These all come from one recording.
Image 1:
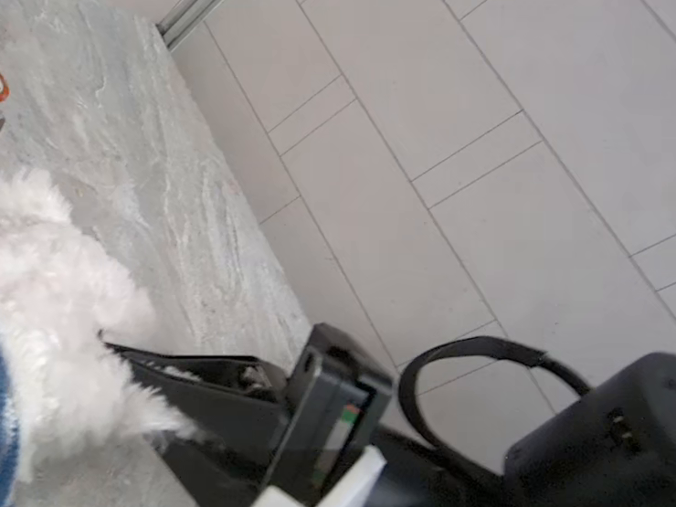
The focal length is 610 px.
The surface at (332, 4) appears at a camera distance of 85.9 centimeters.
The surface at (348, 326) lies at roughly 86.3 centimeters from the camera.
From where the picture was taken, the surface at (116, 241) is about 51.8 centimeters away.
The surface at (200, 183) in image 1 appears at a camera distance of 72.2 centimeters.
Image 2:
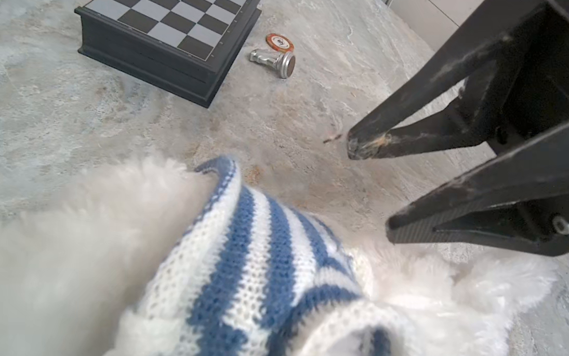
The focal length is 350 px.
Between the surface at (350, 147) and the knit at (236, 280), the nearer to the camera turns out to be the knit at (236, 280).
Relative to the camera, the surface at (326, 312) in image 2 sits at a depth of 8.5 centimeters.
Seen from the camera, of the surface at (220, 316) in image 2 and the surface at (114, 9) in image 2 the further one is the surface at (114, 9) in image 2.
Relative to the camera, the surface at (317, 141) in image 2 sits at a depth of 39.1 centimeters.
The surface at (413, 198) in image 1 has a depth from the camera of 83.5 centimeters.
